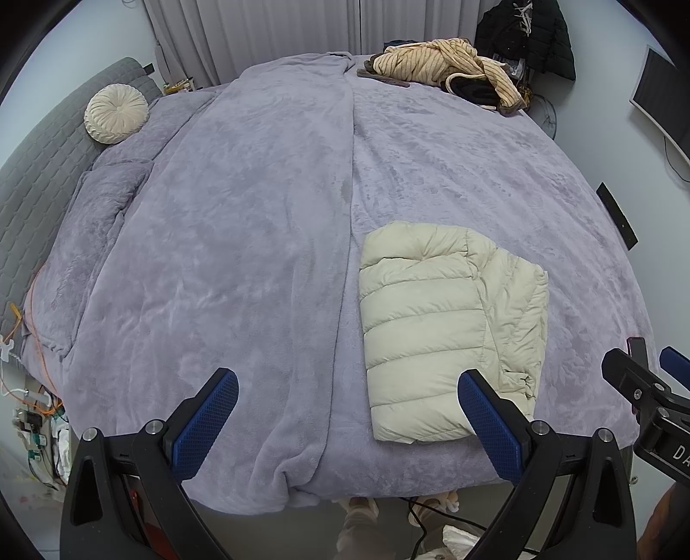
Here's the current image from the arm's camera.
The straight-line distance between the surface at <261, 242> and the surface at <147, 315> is 27.2 cm.
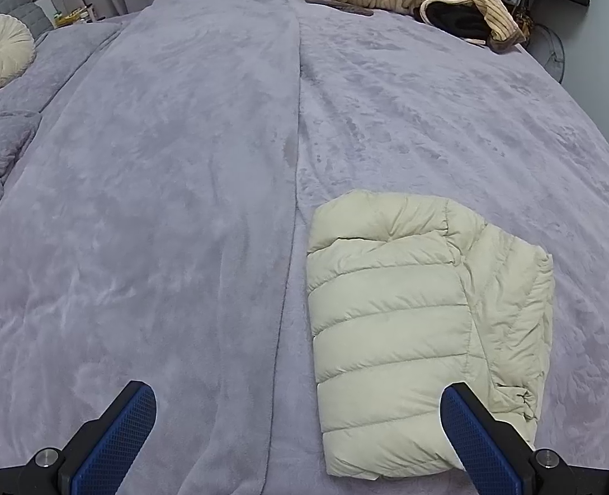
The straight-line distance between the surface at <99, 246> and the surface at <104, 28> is 124.6 cm.
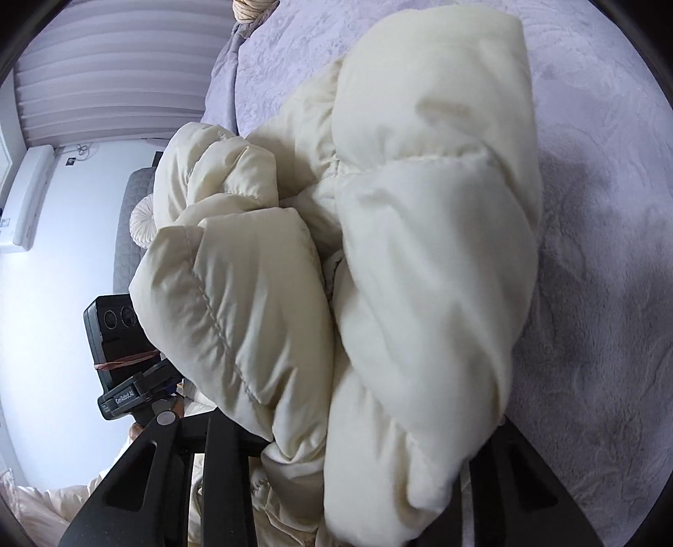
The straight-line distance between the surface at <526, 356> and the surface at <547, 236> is 5.2 cm.
